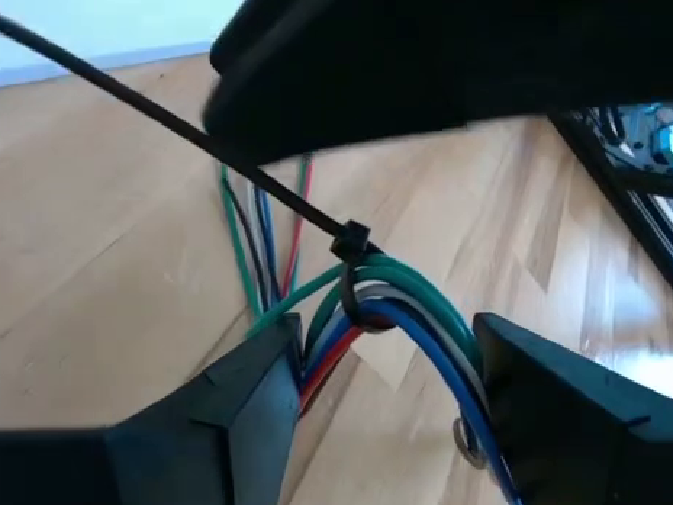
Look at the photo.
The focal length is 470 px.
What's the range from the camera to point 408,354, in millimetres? Approx. 230 millimetres.
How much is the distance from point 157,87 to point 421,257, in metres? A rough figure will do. Approx. 0.16 metres.
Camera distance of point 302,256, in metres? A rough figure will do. Approx. 0.21 metres.
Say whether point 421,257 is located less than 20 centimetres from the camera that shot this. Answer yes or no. No.
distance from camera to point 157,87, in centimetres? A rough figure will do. Approx. 20 centimetres.
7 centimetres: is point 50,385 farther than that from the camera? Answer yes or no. Yes.
